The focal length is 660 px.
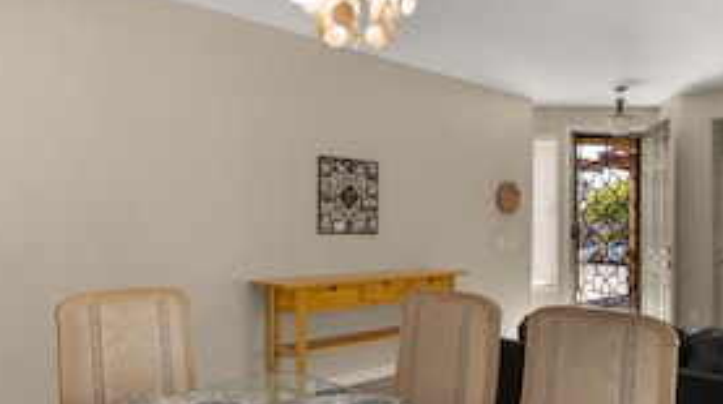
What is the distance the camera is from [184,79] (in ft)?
13.0

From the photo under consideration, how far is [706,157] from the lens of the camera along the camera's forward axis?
19.9 ft

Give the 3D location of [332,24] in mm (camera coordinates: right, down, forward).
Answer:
(-59, -427, 1626)

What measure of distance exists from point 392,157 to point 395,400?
320 cm

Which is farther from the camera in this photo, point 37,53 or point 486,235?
point 486,235

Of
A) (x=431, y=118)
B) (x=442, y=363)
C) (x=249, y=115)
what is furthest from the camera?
(x=431, y=118)

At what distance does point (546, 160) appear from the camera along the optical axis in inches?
273

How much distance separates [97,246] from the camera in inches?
142

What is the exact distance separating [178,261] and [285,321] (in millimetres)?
835

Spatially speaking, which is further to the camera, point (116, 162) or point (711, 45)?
point (711, 45)

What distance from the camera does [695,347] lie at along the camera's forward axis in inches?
83.0

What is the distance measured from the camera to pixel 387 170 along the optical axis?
511cm

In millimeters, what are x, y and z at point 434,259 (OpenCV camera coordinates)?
(637, 488, 5425)

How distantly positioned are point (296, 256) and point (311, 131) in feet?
2.86

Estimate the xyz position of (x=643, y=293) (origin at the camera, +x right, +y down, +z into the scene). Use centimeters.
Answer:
(286, 92, 632)

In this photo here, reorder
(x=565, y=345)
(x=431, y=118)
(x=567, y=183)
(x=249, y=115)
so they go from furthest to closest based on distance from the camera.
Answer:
(x=567, y=183), (x=431, y=118), (x=249, y=115), (x=565, y=345)

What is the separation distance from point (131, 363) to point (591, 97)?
17.7ft

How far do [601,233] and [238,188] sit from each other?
4346 millimetres

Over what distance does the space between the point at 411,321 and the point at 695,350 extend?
3.18ft

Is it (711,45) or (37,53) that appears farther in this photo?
(711,45)

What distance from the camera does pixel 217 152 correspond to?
4123mm

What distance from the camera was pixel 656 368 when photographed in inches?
63.6

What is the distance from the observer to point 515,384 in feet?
8.40
